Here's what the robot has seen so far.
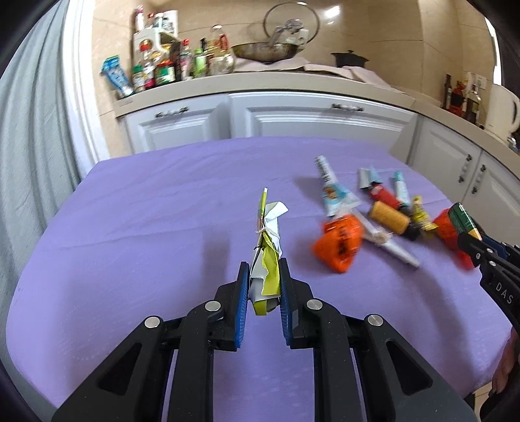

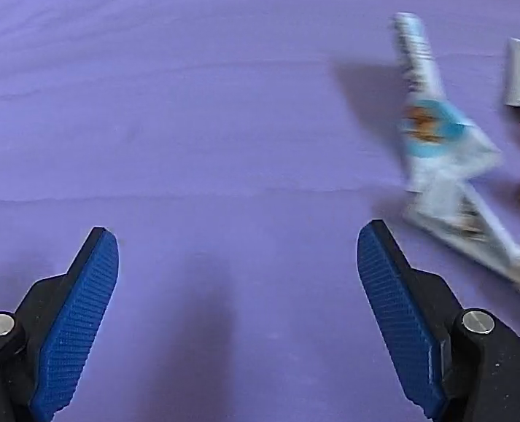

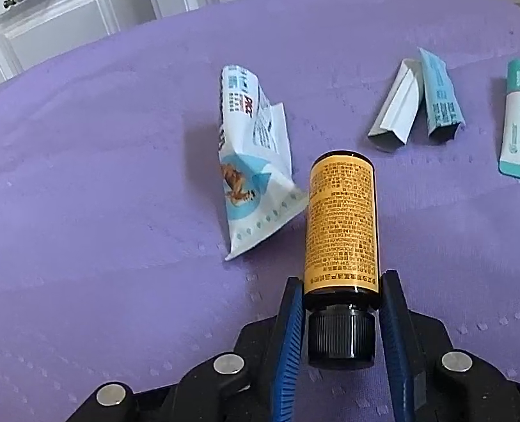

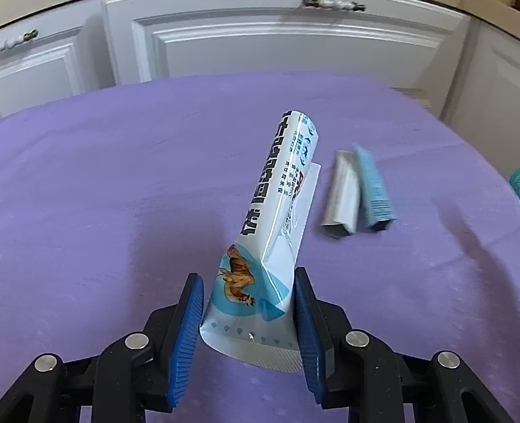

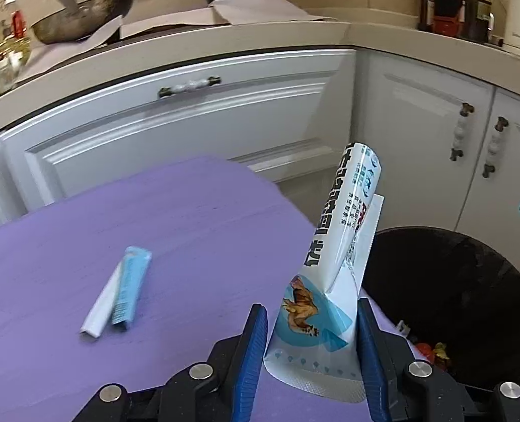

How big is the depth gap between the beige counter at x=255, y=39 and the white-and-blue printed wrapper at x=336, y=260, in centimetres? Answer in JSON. {"result_cm": 46.6}
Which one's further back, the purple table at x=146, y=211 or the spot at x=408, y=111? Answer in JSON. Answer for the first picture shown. {"result": "spot at x=408, y=111"}
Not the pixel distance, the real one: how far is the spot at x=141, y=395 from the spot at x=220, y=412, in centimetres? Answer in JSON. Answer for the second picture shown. {"result_cm": 2.8}
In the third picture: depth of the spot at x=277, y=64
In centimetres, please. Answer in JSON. {"result_cm": 25.6}
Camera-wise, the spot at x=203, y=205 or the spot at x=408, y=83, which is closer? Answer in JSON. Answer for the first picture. {"result": "spot at x=203, y=205"}
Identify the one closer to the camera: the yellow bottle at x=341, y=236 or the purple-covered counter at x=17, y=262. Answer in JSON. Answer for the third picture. {"result": "yellow bottle"}
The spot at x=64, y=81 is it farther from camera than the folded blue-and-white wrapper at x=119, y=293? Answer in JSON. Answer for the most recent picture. {"result": true}
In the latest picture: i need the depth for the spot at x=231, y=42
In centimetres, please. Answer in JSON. {"result_cm": 55.5}
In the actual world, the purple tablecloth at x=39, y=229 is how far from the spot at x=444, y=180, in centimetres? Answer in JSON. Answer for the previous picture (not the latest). {"result_cm": 32.3}
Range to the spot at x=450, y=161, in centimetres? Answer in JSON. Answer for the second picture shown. {"result_cm": 18.9}
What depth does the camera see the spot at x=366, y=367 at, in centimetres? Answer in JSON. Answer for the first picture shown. {"result_cm": 4.9}
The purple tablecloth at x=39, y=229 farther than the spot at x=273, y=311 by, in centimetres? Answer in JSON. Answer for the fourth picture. {"result_cm": 8.0}
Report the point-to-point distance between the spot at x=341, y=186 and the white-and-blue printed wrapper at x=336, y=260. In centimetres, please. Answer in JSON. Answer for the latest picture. {"result_cm": 3.0}
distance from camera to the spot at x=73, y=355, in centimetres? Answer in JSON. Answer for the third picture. {"result_cm": 14.6}
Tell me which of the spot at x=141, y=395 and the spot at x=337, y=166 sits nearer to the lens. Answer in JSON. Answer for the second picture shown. {"result": "spot at x=141, y=395"}
